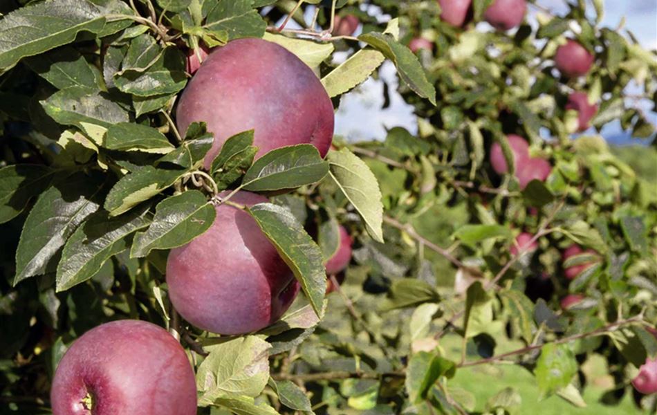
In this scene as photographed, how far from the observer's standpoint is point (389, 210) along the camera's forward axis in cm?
193

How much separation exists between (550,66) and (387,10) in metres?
0.55

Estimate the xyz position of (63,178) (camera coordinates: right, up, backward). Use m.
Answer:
(-0.28, 0.03, -0.85)

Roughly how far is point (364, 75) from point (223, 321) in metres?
0.29

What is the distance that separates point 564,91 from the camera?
2.29m

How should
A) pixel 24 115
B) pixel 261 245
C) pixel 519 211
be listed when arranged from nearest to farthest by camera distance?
pixel 261 245 → pixel 24 115 → pixel 519 211

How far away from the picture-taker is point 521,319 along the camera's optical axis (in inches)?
58.5

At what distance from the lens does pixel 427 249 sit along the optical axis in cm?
601

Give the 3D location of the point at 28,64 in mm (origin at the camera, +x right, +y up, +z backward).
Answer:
(-291, 139, -783)

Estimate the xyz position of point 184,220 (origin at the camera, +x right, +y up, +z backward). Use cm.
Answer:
(-12, -1, -69)

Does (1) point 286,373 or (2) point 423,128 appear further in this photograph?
(2) point 423,128

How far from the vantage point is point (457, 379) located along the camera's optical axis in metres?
6.66

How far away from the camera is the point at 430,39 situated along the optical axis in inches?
81.1

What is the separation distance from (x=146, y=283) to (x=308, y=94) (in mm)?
501

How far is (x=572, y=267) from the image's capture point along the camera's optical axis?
7.33 feet

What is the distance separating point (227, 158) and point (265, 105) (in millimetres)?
62

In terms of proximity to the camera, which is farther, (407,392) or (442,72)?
(442,72)

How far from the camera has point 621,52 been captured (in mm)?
2100

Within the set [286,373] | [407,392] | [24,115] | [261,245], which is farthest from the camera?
[286,373]

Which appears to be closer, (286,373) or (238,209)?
(238,209)

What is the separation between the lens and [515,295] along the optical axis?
60.1 inches

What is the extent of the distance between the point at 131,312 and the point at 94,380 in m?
0.49

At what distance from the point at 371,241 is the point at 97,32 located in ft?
4.17
